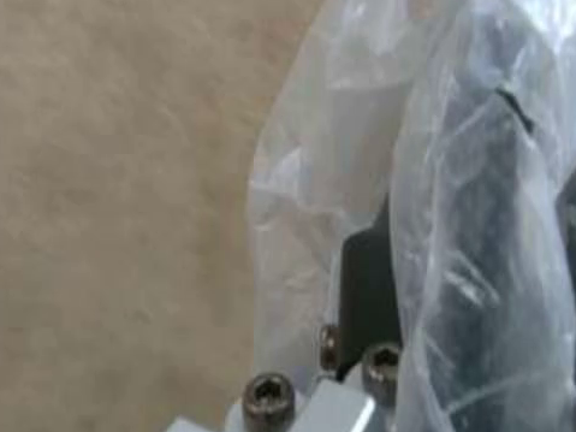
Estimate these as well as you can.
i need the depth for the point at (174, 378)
Depth: 16.5 inches.
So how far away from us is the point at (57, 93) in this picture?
Estimated at 18.6 inches.
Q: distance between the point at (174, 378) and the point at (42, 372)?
Straight line: 3.3 inches.
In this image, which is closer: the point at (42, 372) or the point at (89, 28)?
The nearer one is the point at (42, 372).
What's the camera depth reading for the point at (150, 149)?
That's 18.4 inches.
